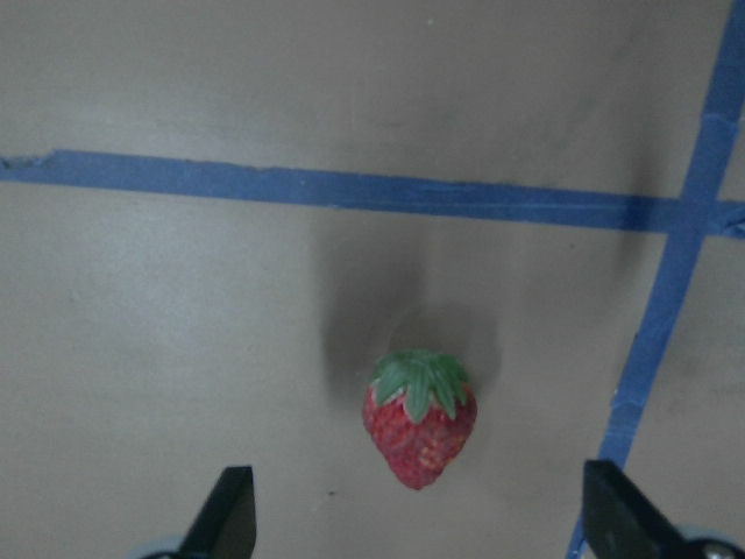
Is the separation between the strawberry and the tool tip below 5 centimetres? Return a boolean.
true
